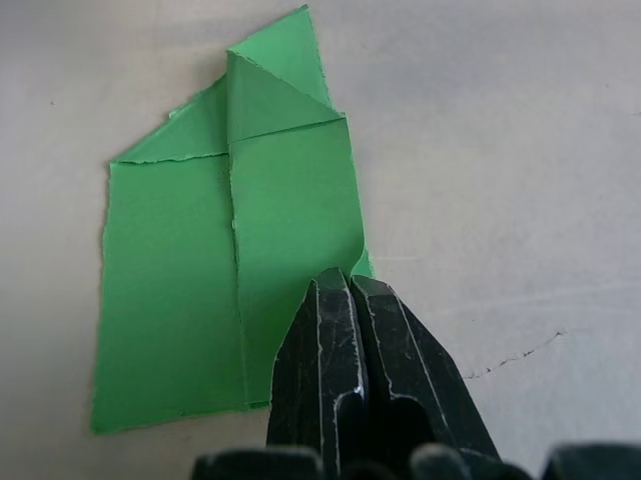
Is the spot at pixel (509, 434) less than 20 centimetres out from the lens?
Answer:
Yep.
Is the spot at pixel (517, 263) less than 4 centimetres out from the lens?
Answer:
Nope.
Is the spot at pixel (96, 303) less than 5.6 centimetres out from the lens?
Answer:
Nope.
